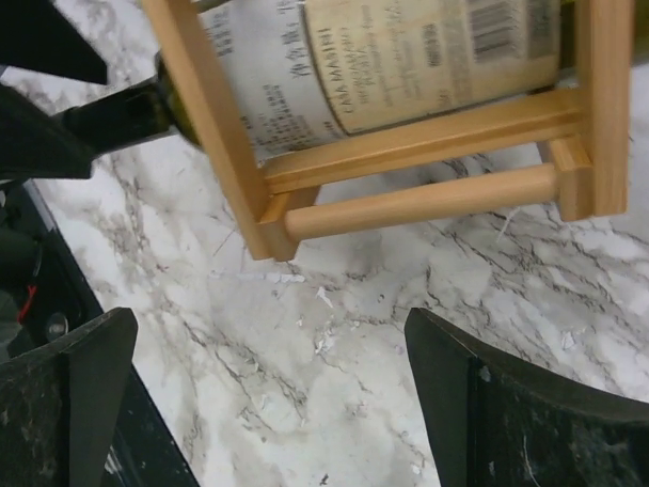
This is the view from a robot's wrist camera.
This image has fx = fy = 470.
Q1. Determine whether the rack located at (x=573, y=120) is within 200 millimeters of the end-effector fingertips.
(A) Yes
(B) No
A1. A

